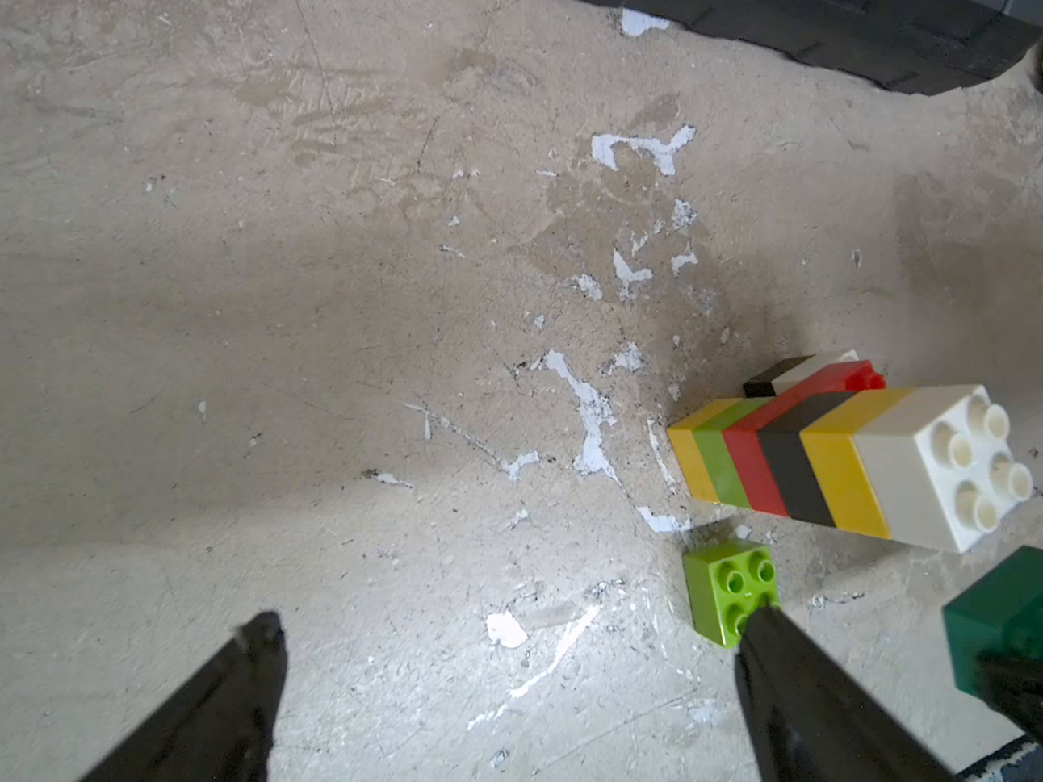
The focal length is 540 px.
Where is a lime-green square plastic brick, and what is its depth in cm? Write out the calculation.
Location: (733, 585)
Endpoints: (690, 601), (776, 586)
Apparent size = √((776 − 690)² + (601 − 586)²) = 87 px
True size ≈ 3.6 cm
Distance from the camera = focal length × true size / apparent size = 540 × 3.6 / 87 = 22.3 cm
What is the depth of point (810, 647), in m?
0.083
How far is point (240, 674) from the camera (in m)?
0.081
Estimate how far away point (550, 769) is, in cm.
21.1
